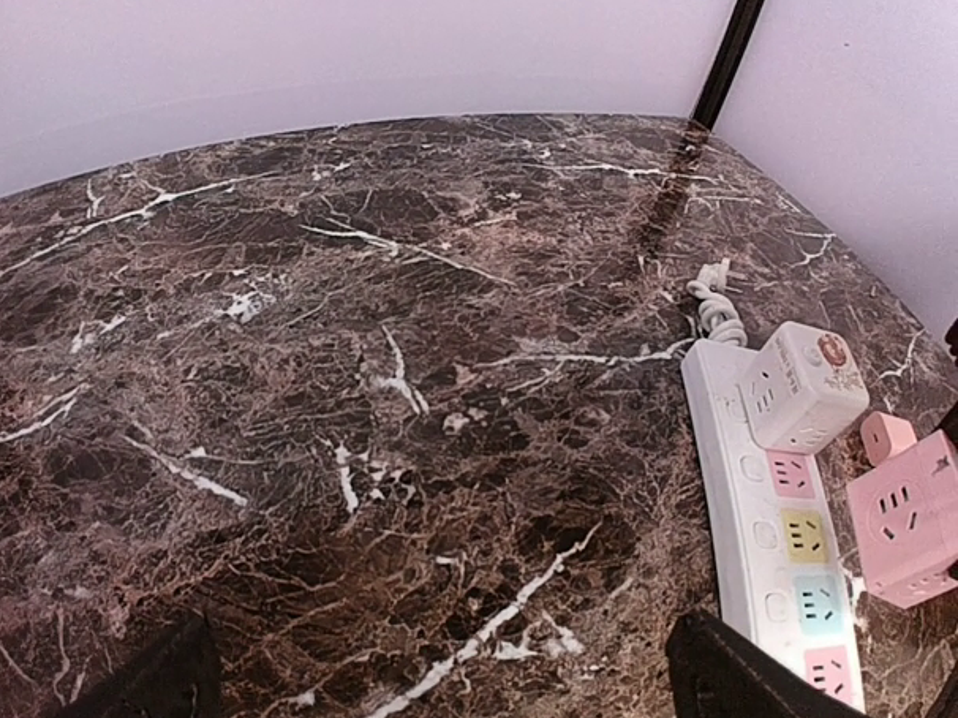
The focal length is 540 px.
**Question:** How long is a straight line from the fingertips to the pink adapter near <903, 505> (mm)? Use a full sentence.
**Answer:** The gap from the gripper tips to the pink adapter near <903, 505> is around 222 millimeters.

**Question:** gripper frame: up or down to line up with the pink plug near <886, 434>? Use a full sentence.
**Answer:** For pointing at the pink plug near <886, 434>, the required vertical shift in the end effector's frame is down.

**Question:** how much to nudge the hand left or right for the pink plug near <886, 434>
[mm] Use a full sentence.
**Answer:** The lateral shift required before the jaws line up with the pink plug near <886, 434> is 340 millimeters right.

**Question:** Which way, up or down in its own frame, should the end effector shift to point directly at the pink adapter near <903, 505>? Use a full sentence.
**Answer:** To aim directly at the pink adapter near <903, 505>, the end effector must shift, in its own frame, down.

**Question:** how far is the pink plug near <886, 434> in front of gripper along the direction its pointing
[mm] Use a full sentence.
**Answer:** Along where the gripper points, the separation between its tips and the pink plug near <886, 434> is 207 millimeters.

